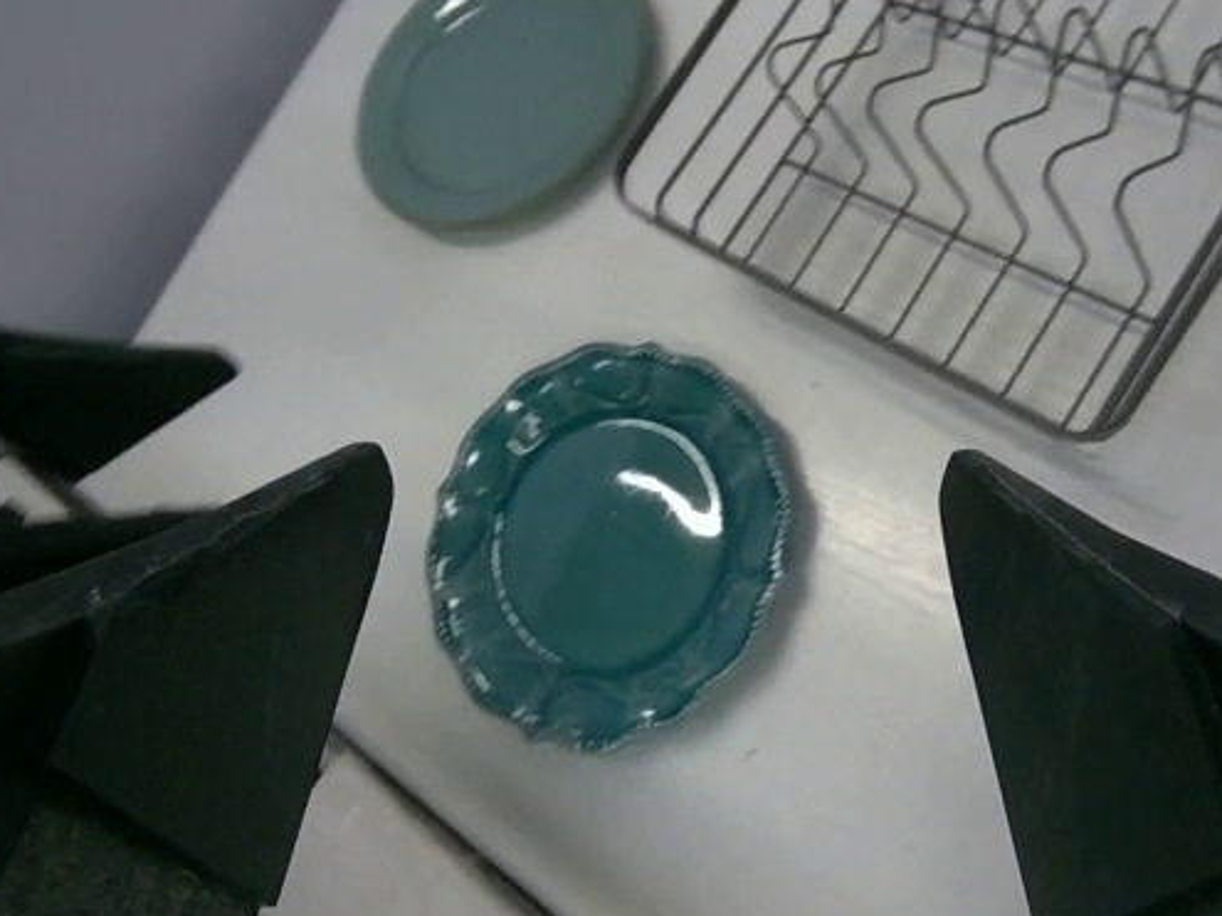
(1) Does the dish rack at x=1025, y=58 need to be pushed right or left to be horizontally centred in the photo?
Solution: left
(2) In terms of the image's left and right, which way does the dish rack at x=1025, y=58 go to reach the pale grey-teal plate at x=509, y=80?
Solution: left
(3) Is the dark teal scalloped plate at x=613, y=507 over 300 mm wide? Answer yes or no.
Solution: no
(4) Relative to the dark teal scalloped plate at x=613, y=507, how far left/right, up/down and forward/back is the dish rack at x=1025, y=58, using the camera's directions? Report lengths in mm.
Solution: right: 217 mm; up: 237 mm; back: 0 mm
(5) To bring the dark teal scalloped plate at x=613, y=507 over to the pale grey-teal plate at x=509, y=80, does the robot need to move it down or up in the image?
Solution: up
